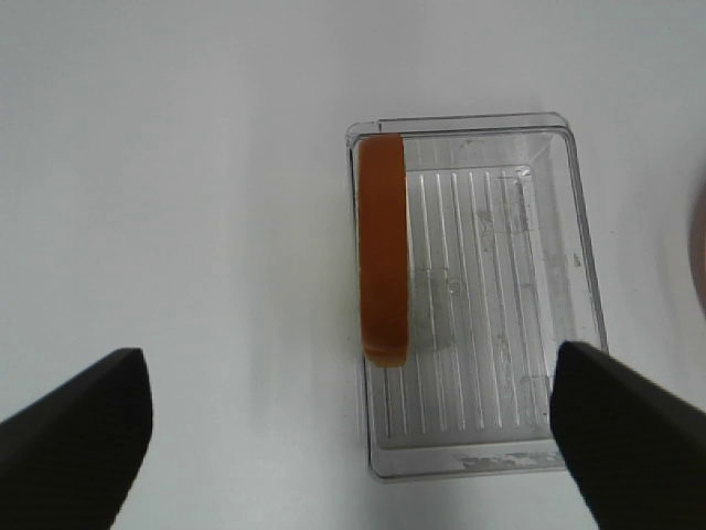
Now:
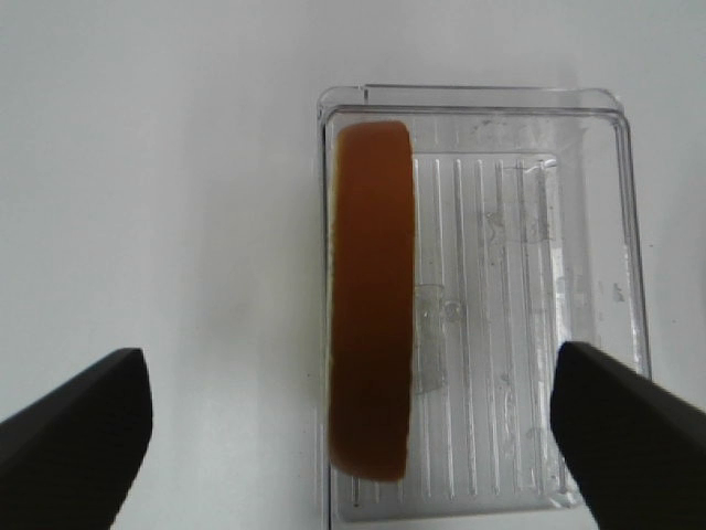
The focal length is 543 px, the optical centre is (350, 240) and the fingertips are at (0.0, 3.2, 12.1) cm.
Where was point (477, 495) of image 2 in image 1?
[483, 428]
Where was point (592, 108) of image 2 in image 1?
[545, 126]
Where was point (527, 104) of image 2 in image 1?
[498, 125]
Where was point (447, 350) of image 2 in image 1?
[453, 317]
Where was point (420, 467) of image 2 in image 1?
[438, 407]
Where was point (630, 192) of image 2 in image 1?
[578, 185]
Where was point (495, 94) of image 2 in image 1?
[476, 121]
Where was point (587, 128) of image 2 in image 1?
[550, 143]
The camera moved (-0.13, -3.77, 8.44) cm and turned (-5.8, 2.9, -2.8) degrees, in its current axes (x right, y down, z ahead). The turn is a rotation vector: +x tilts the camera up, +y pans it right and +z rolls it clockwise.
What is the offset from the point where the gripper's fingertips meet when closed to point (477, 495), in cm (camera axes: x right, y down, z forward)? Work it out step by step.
In image 1: (483, 428)
Lens distortion: small
Without the rotation = (483, 428) rotated by (5.8, -2.9, 2.8) degrees = (443, 372)
Shift in y = 372 - 495 = -123 px
Pixels from centre = 372 - 240 = 132 px
Depth = (focal length × move down - pixels from centre × move ahead) / shift = (543 × (-3.77) - 132 × 8.44) / (-123) = (-2047.11 - 1114.08) / (-123) = -3161.19 / (-123) = 25.7 cm
Right of the camera ≈ 5.9 cm
Down from the camera ≈ 11.9 cm
Offset = (right, down, depth) - fingertips = (5.9, 11.9, 25.7) - (0.0, 3.2, 12.1) = (5.9, 8.7, 13.6) cm
Between the fingers? no
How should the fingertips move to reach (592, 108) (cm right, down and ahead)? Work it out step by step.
In image 1: (545, 126)
Lens distortion: small
Without the rotation = (545, 126) rotated by (5.8, -2.9, 2.8) degrees = (526, 79)
Shift in x = 526 - 592 = -66 px
Pixels from centre = 526 - 350 = 176 px
Depth = (focal length × move right - pixels from centre × move ahead) / shift = (543 × (-0.13) - 176 × 8.44) / (-66) = (-70.59 - 1485.44) / (-66) = -1556.03 / (-66) = 23.6 cm
Right of the camera = (x - centre x) × depth / focal length = (592 - 350) × 23.6 / 543 = 10.5 cm
Down from the camera = (y - centre y) × depth / focal length = (108 - 240) × 23.6 / 543 = -5.7 cm
Offset = (right, down, depth) - fingertips = (10.5, -5.7, 23.6) - (0.0, 3.2, 12.1) = (10.5, -8.9, 11.5) cm
Between the fingers? no
